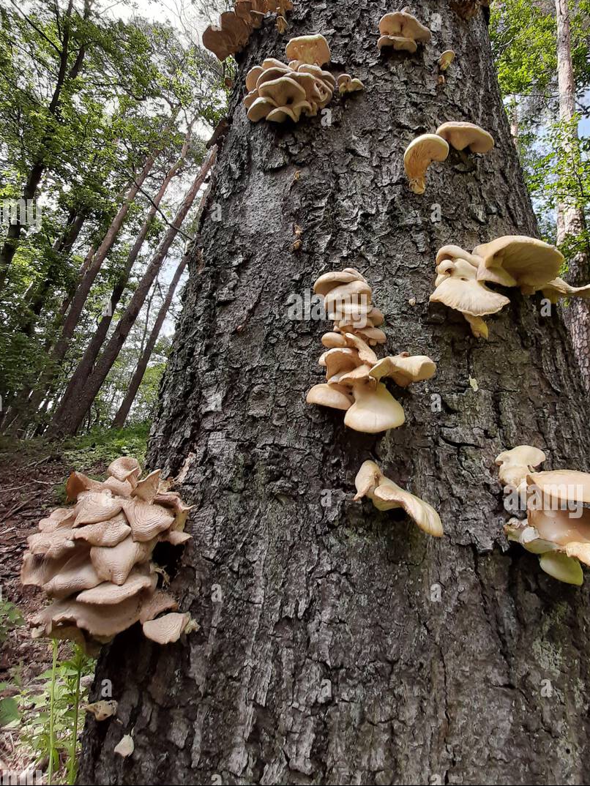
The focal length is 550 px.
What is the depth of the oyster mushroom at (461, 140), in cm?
72.7
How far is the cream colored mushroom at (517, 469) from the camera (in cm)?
53.1
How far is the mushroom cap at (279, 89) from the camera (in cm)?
75.0
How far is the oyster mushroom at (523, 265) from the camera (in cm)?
62.4
